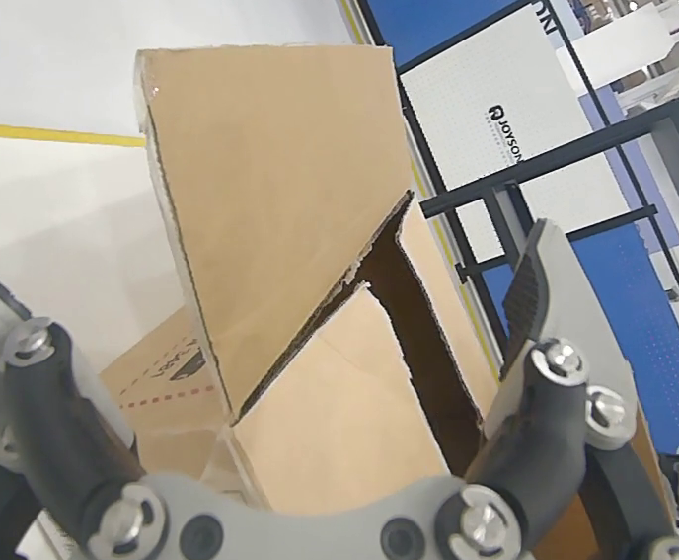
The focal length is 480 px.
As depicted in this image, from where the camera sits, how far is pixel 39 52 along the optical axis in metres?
0.991

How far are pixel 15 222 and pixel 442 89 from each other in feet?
10.395

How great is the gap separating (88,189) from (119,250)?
0.049 metres

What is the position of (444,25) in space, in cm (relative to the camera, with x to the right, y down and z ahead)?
(70.7, -167.3, 295.4)

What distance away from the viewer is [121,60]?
3.951ft

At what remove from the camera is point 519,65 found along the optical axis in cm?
282.5

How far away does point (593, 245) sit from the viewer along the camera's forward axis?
2873 mm

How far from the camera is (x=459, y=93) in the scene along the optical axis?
300.5cm

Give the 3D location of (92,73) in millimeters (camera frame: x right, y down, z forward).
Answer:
(-640, -527, 1111)

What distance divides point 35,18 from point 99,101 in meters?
0.241

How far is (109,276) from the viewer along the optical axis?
315 millimetres

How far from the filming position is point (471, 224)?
325.0 cm

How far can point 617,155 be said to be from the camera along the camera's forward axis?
2.726 meters
